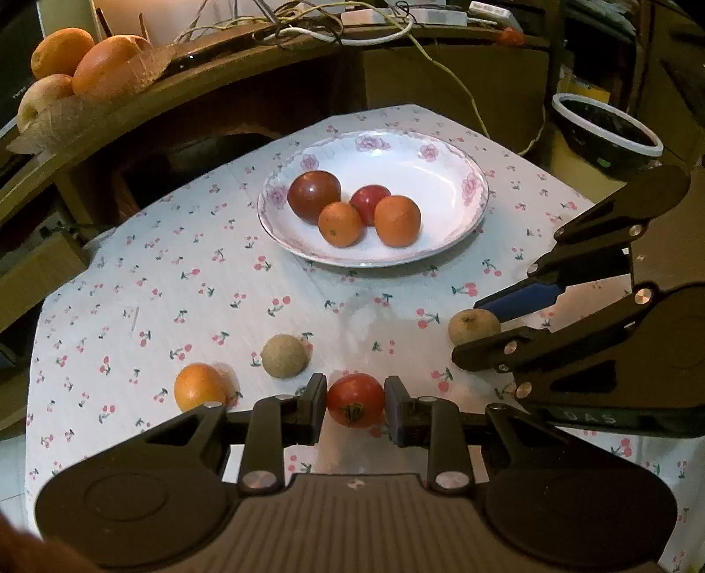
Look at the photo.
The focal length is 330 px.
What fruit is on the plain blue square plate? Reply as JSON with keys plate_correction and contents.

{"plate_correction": "the plate is white and rounded with pink flowers, not plain blue and square", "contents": "red and orange round fruits"}

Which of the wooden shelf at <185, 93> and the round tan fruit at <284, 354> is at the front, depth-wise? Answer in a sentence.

Of the wooden shelf at <185, 93> and the round tan fruit at <284, 354>, nearest the camera position is the round tan fruit.

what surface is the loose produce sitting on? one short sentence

It's on a table covered with a white cherry-print tablecloth.

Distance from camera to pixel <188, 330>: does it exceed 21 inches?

No

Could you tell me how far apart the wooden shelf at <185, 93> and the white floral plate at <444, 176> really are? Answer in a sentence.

distance from the wooden shelf at <185, 93> to the white floral plate at <444, 176> is roughly 11 inches

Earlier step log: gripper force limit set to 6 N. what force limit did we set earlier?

6 N

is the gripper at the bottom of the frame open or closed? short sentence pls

It's partly closed, with its jaws gripping a red tomato.

